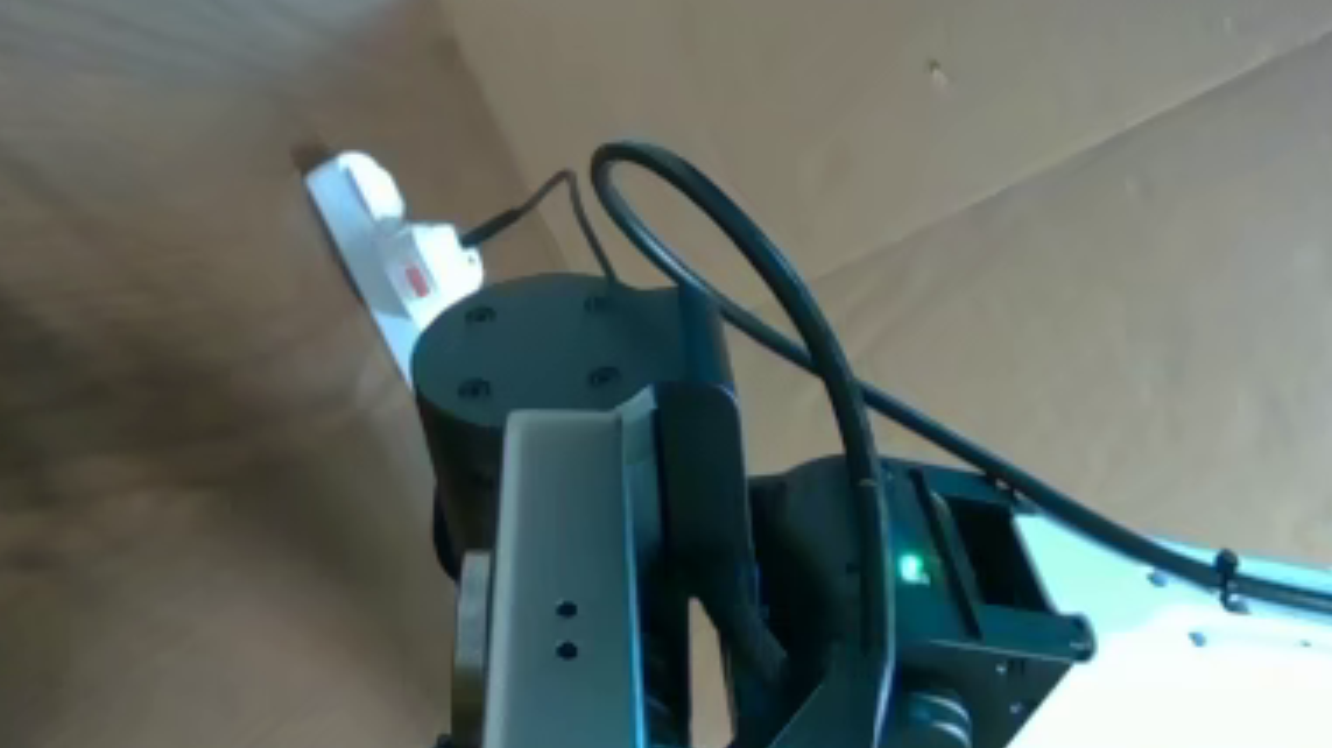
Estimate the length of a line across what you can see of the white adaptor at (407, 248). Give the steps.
Real span ≈ 6.4 cm
Endpoints: (351, 278), (447, 227)
Span in pixels = sqrt((447 - 351)^2 + (278 - 227)^2) = 109 px
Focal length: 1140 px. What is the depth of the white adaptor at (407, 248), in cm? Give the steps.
Distance from the camera = focal length * real span / span in pixels = 1140 * 6.4 / 109 = 66.9 cm
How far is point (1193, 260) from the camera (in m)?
0.90
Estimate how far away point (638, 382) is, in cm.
23.3
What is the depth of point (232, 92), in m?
0.62
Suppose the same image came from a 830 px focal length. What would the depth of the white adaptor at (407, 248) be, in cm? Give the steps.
Distance from the camera = focal length * real span / span in pixels = 830 * 6.4 / 109 = 48.7 cm
